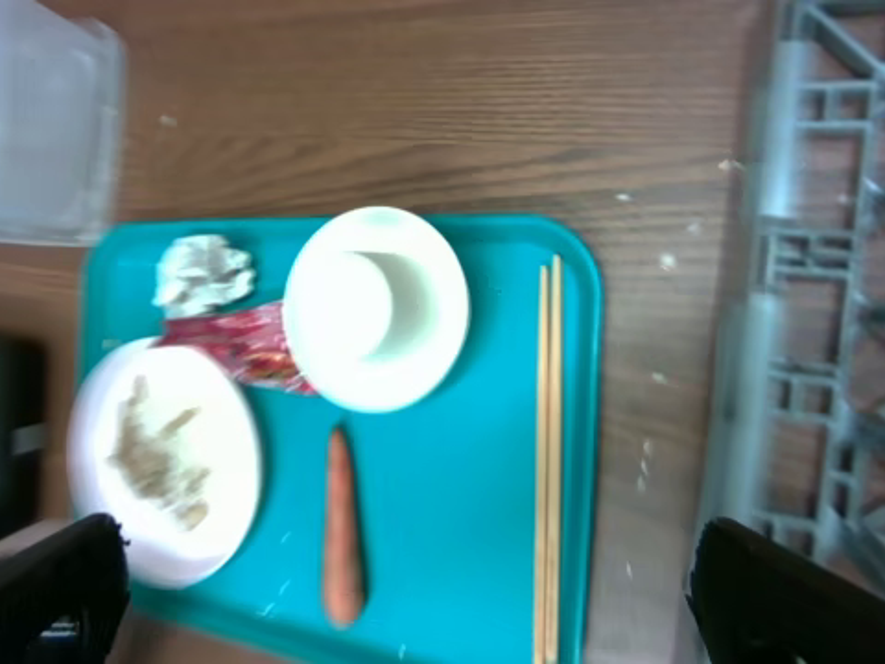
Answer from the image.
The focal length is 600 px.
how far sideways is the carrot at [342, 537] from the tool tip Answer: Looks like 1.8 in to the left.
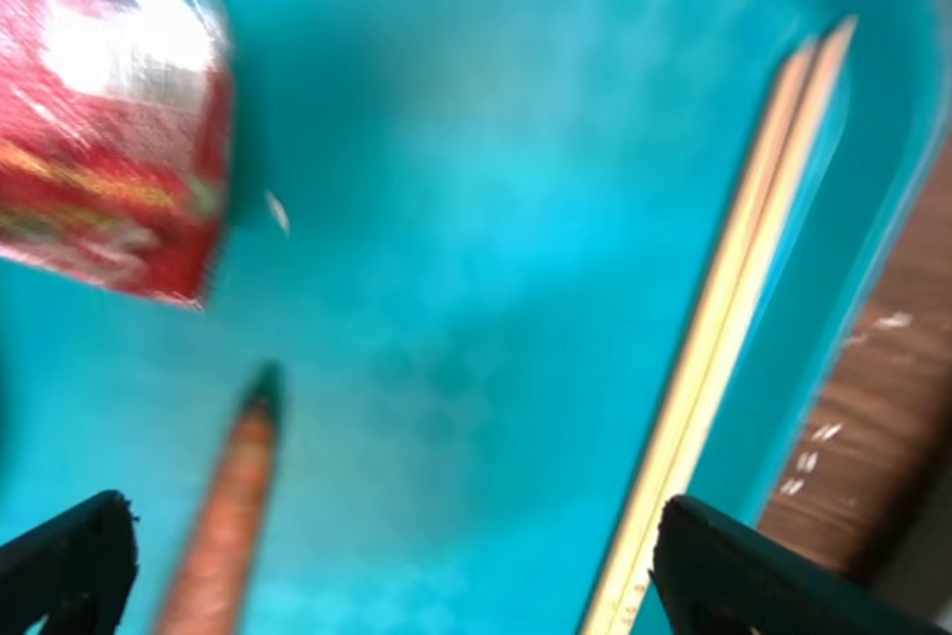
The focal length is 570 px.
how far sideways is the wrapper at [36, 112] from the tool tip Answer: Looks like 3.3 in to the left.
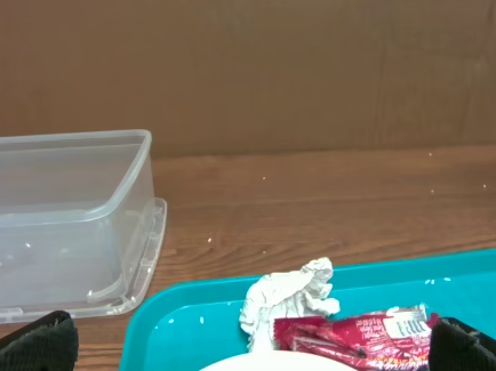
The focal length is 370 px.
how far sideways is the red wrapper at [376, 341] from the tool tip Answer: Looks like 3.6 in to the right.
